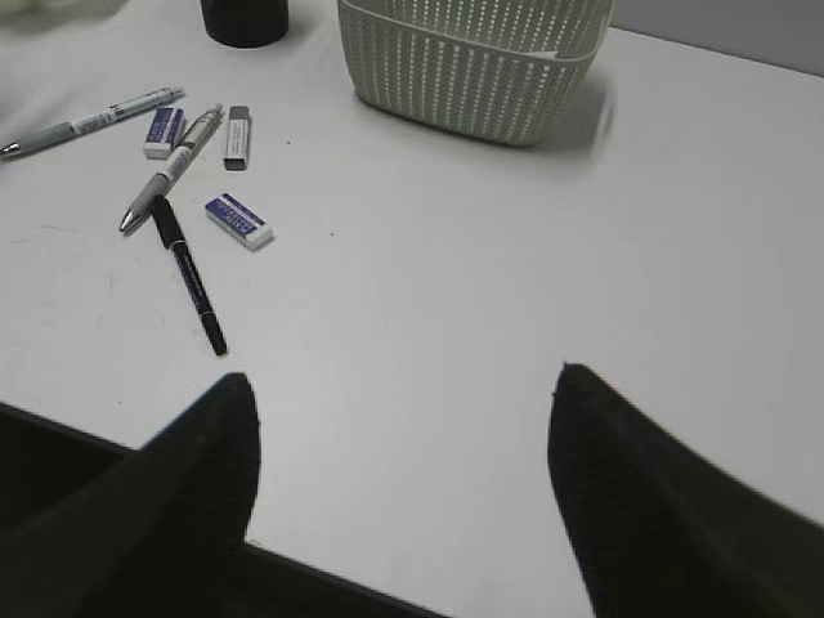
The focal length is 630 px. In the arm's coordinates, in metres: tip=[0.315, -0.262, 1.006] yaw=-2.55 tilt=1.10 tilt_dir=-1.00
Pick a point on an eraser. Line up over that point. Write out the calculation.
Eraser: pixel (238, 219)
Going straight down, the gripper lands: below the image
Offset right in the image: about -0.100 m
Offset up in the image: about 0.249 m
Image right, in the arm's axes = (cos(yaw), sin(yaw)) = (cos(-2.55), sin(-2.55)) = (-0.830, -0.558)
Image up, in the arm's axes = (-sin(yaw), cos(yaw)) = (0.558, -0.830)
Move = offset right * image right + offset up * image up = -0.100 * (-0.830, -0.558) + 0.249 * (0.558, -0.830) = (0.222, -0.151) m
New position = tip + move = (0.315, -0.262) + (0.222, -0.151) = (0.537, -0.413) m
Length of the move = sqrt(0.222^2 + (-0.151)^2) = 0.268 m
Lined up already (within 0.02 m)? 0.268 >= 0.02, so no
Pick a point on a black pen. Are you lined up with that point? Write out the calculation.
Black pen: pixel (191, 285)
Going straight down, the gripper lands: below the image
Offset right in the image: about -0.122 m
Offset up in the image: about 0.194 m
Image right, in the arm's axes = (cos(yaw), sin(yaw)) = (cos(-2.55), sin(-2.55)) = (-0.830, -0.558)
Image up, in the arm's axes = (-sin(yaw), cos(yaw)) = (0.558, -0.830)
Move = offset right * image right + offset up * image up = -0.122 * (-0.830, -0.558) + 0.194 * (0.558, -0.830) = (0.210, -0.093) m
New position = tip + move = (0.315, -0.262) + (0.210, -0.093) = (0.525, -0.355) m
Length of the move = sqrt(0.210^2 + (-0.093)^2) = 0.230 m
Lined up (within 0.02 m)? 0.230 >= 0.02, so no
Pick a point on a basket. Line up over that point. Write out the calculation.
Basket: pixel (470, 66)
Going straight down, the gripper lands: below the image
Offset right in the image: about 0.059 m
Offset up in the image: about 0.351 m
Image right, in the arm's axes = (cos(yaw), sin(yaw)) = (cos(-2.55), sin(-2.55)) = (-0.830, -0.558)
Image up, in the arm's axes = (-sin(yaw), cos(yaw)) = (0.558, -0.830)
Move = offset right * image right + offset up * image up = 0.059 * (-0.830, -0.558) + 0.351 * (0.558, -0.830) = (0.147, -0.324) m
New position = tip + move = (0.315, -0.262) + (0.147, -0.324) = (0.462, -0.586) m
Length of the move = sqrt(0.147^2 + (-0.324)^2) = 0.356 m
Lined up already (within 0.02 m)? 0.356 >= 0.02, so no
